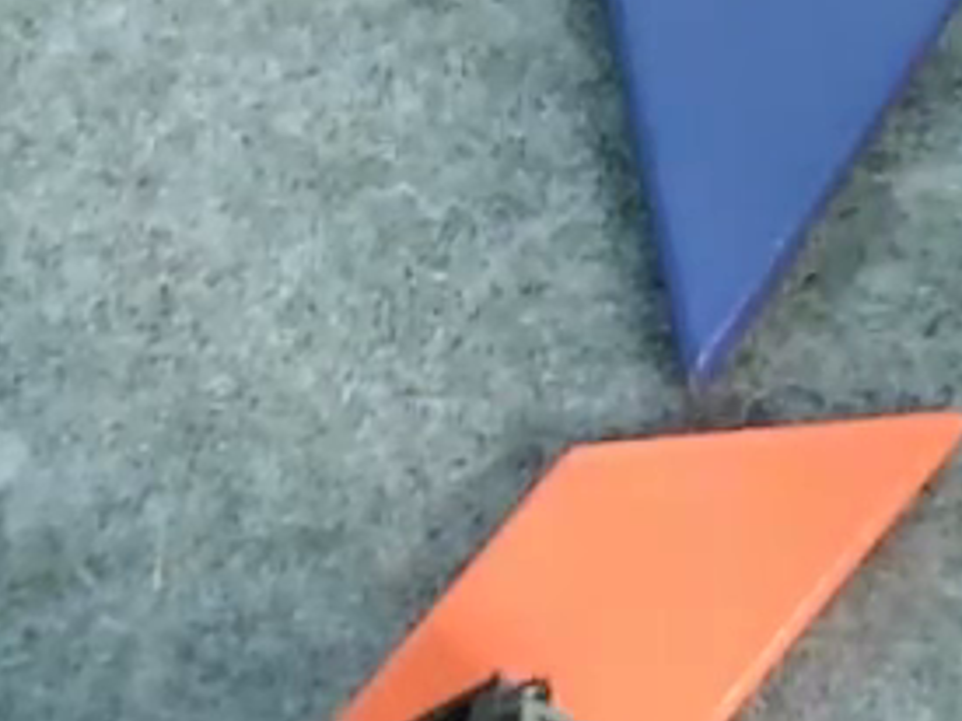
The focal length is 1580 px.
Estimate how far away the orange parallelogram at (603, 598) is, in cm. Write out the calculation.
Actual size ≈ 2.5 cm
Edges: (508, 517), (737, 712)
Size in pixels = √((737 − 508)² + (712 − 517)²) = 301 px
Depth = focal length × actual size / size in pixels = 1580 × 2.5 / 301 = 13.1 cm
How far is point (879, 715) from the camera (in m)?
0.137
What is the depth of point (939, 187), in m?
0.144
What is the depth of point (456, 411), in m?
0.145
